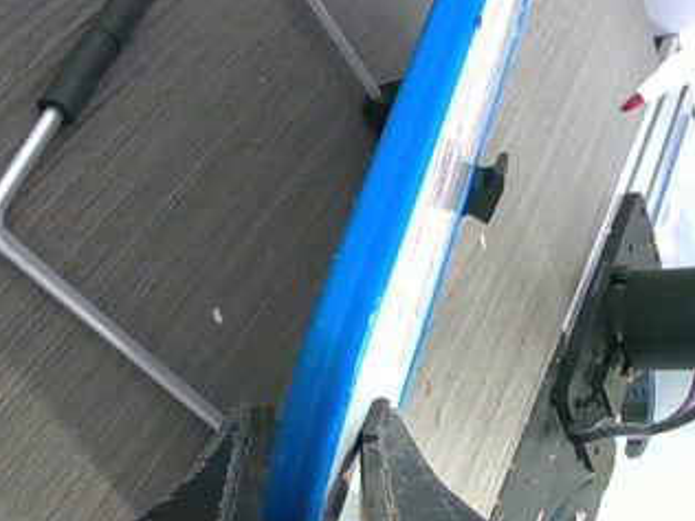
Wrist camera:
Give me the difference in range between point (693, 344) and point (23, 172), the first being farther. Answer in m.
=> 0.288 m.
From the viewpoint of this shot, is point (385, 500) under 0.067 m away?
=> Nope.
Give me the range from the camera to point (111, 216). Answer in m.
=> 0.232 m.
